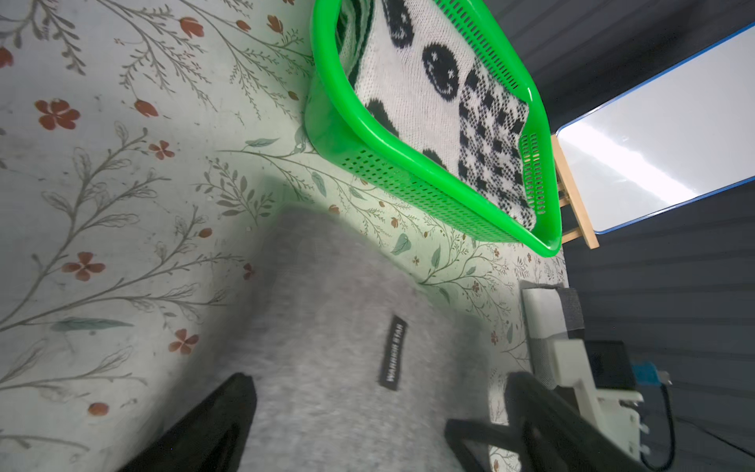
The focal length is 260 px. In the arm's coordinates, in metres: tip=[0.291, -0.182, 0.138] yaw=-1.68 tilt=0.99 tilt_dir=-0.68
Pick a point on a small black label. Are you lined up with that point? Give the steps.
Small black label: at (394, 345)
Going straight down, the gripper lands at: (284, 361)
Gap right in the picture: about 0.082 m
Gap up in the picture: about 0.006 m
Picture right, in the arm's axes = (cos(yaw), sin(yaw)) = (cos(-1.68), sin(-1.68)) = (-0.109, -0.994)
Picture up, in the arm's axes = (-sin(yaw), cos(yaw)) = (0.994, -0.109)
Move = gap right * picture right + gap up * picture up = 0.082 * (-0.109, -0.994) + 0.006 * (0.994, -0.109) = (-0.003, -0.082) m
Goal = tip + move = (0.291, -0.182) + (-0.003, -0.082) = (0.288, -0.264) m
Length of the move = sqrt((-0.003)^2 + (-0.082)^2) = 0.082 m
Lined up (within 0.02 m)? 0.082 >= 0.02, so no
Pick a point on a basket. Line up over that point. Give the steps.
Basket: at (383, 169)
Going straight down, the gripper lands at: (284, 361)
Gap right in the picture: about 0.064 m
Gap up in the picture: about 0.138 m
Picture right, in the arm's axes = (cos(yaw), sin(yaw)) = (cos(-1.68), sin(-1.68)) = (-0.109, -0.994)
Picture up, in the arm's axes = (-sin(yaw), cos(yaw)) = (0.994, -0.109)
Move = gap right * picture right + gap up * picture up = 0.064 * (-0.109, -0.994) + 0.138 * (0.994, -0.109) = (0.130, -0.079) m
Goal = tip + move = (0.291, -0.182) + (0.130, -0.079) = (0.421, -0.261) m
Length of the move = sqrt(0.130^2 + (-0.079)^2) = 0.152 m
Lined up before the move (within 0.02 m)? 0.152 >= 0.02, so no
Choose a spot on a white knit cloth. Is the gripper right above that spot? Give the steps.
White knit cloth: at (426, 87)
Going straight down, the gripper lands at: (284, 361)
Gap right in the picture: about 0.118 m
Gap up in the picture: about 0.248 m
Picture right, in the arm's axes = (cos(yaw), sin(yaw)) = (cos(-1.68), sin(-1.68)) = (-0.109, -0.994)
Picture up, in the arm's axes = (-sin(yaw), cos(yaw)) = (0.994, -0.109)
Move = gap right * picture right + gap up * picture up = 0.118 * (-0.109, -0.994) + 0.248 * (0.994, -0.109) = (0.234, -0.144) m
Goal = tip + move = (0.291, -0.182) + (0.234, -0.144) = (0.525, -0.326) m
Length of the move = sqrt(0.234^2 + (-0.144)^2) = 0.275 m
Lined up (within 0.02 m)? 0.275 >= 0.02, so no
